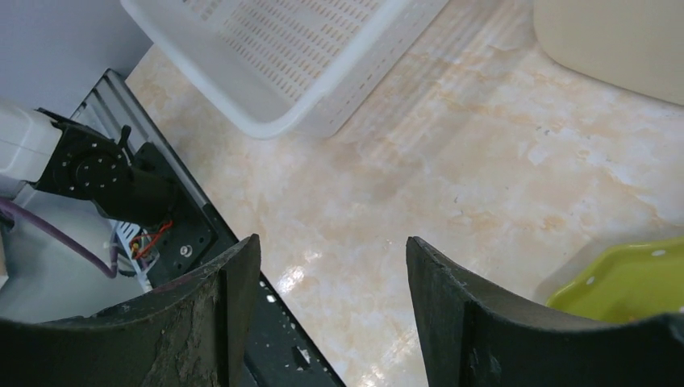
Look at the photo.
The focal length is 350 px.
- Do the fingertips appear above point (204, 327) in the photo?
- Yes.
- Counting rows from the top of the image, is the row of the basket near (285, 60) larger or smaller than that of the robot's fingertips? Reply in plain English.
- The row number is smaller for the basket near (285, 60).
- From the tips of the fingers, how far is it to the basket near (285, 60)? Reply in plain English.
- Close to 12.6 inches.
